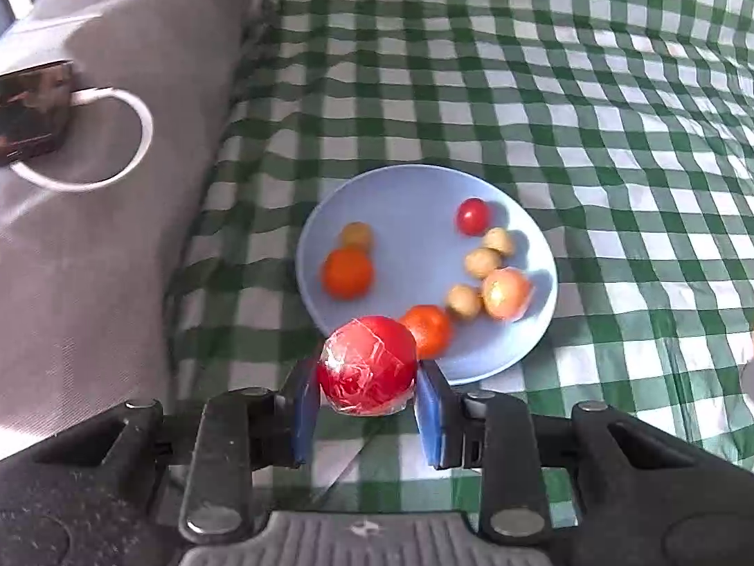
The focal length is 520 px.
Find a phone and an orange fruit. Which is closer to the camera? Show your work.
Phone: at (4, 119), depth: about 24.1 cm
Orange fruit: at (347, 269), depth: about 36.4 cm
Comparison: 24.1 < 36.4
Closer: phone
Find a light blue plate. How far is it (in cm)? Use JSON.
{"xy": [408, 204], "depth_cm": 42.7}
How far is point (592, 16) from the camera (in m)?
0.632
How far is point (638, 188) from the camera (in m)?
0.468
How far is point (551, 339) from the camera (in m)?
0.368
